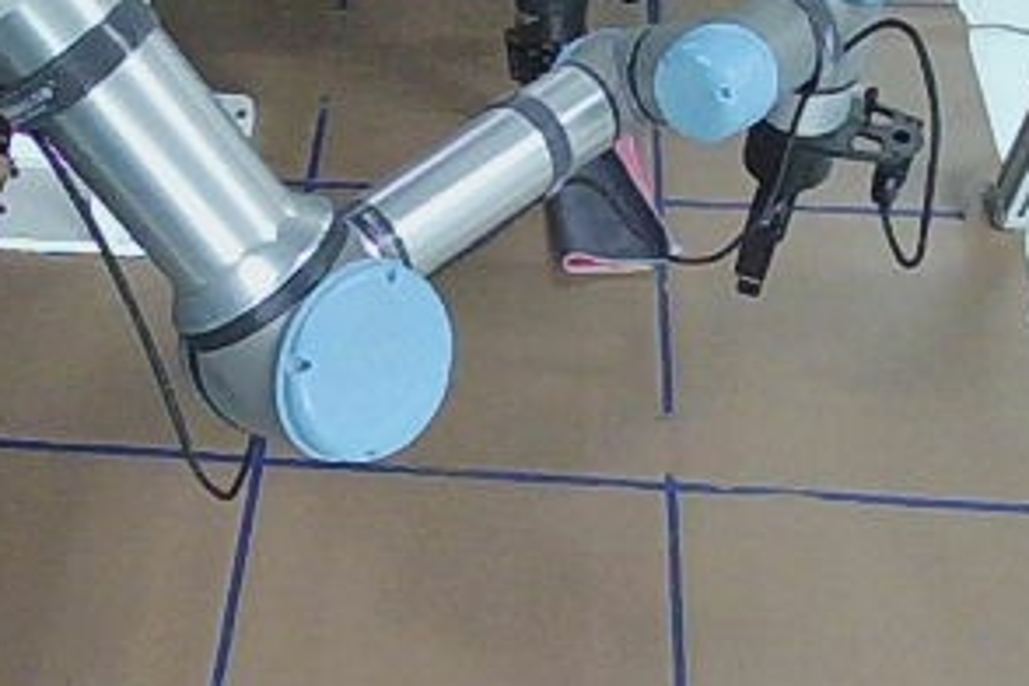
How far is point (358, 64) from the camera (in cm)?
161.9
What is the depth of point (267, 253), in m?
0.703
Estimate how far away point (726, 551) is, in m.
1.199
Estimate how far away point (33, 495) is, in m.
1.233
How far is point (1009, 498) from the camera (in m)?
1.230
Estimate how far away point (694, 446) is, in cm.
126.8
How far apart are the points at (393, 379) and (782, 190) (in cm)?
49.7
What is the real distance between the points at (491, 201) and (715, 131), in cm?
16.4
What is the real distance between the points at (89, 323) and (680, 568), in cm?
66.2
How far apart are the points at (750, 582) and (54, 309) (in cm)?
77.0
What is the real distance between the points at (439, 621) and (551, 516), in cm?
15.6
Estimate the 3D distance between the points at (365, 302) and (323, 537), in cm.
51.6
